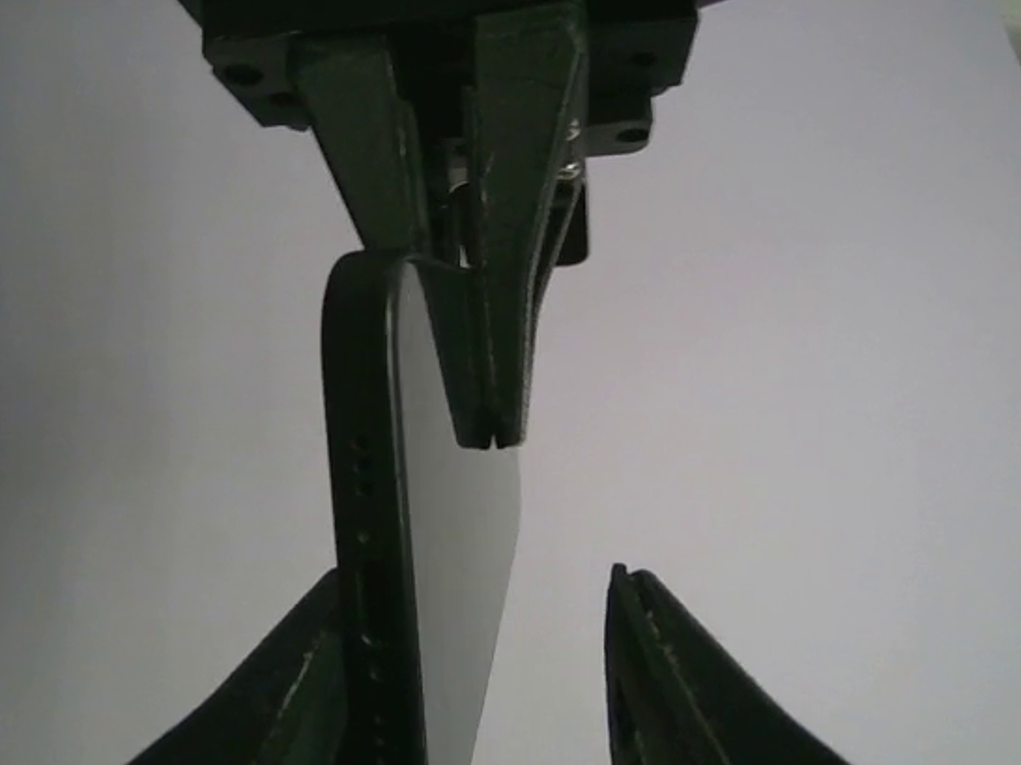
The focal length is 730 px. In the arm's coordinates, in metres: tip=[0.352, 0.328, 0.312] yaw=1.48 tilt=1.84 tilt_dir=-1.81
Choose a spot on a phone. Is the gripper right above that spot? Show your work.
Phone: pixel (427, 509)
Spot straight below the gripper: (444, 627)
Gap right in the picture ~ -0.008 m
Gap up in the picture ~ -0.015 m (as if seen from straight overhead; perspective puts the point's pixel above the landing spot)
Picture right, in the arm's axes = (cos(yaw), sin(yaw)) = (cos(1.48), sin(1.48)) = (0.091, 0.996)
Picture up, in the arm's axes = (-sin(yaw), cos(yaw)) = (-0.996, 0.091)
Move = gap right * picture right + gap up * picture up = -0.008 * (0.091, 0.996) + (-0.015) * (-0.996, 0.091) = (0.014, -0.009) m
Goal = tip + move = (0.352, 0.328) + (0.014, -0.009) = (0.366, 0.319) m
Distance to move = sqrt(0.014**2 + (-0.009)**2) = 0.017 m
Lined up (within 0.02 m)? 0.017 < 0.02, so yes
